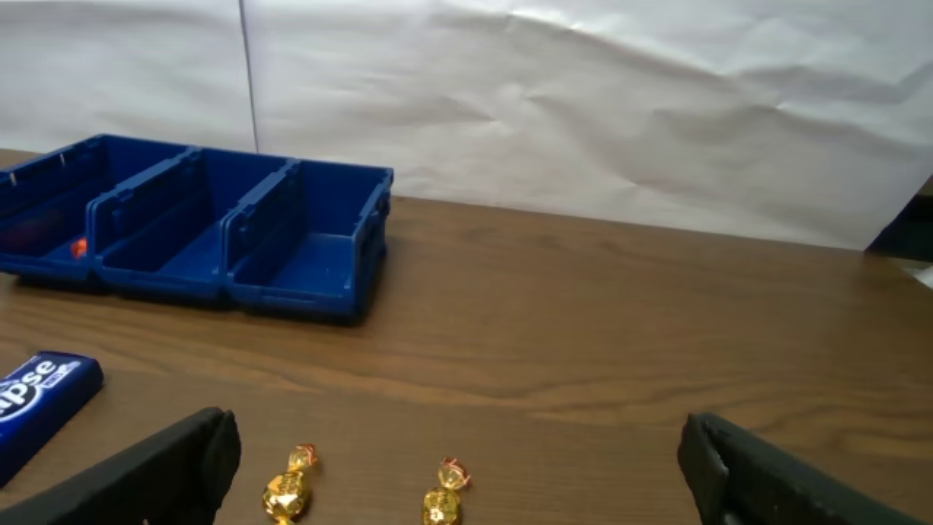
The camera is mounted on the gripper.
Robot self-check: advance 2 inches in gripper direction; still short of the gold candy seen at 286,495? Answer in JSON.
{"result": true}

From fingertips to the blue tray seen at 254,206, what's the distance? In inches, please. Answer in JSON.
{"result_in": 13.2}

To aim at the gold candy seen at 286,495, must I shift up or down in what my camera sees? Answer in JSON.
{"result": "down"}

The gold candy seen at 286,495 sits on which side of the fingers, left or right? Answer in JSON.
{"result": "left"}

